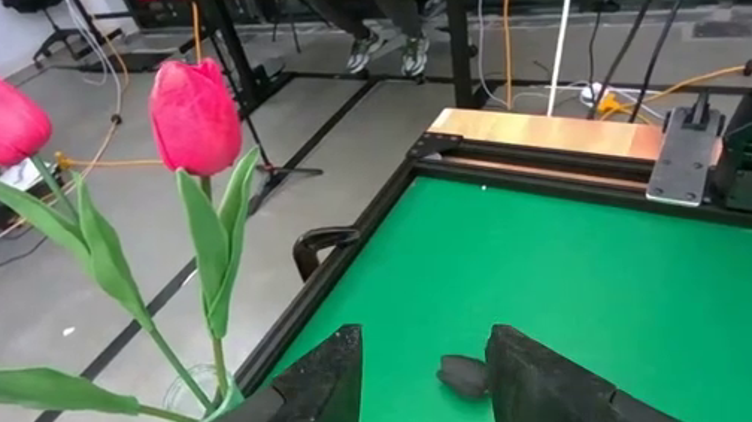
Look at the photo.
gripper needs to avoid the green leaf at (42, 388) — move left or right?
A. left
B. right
B.
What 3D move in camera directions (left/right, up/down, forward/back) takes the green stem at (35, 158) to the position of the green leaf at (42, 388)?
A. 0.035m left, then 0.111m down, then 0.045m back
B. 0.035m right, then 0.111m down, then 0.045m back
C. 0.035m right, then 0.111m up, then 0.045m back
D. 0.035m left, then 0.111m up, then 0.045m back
B.
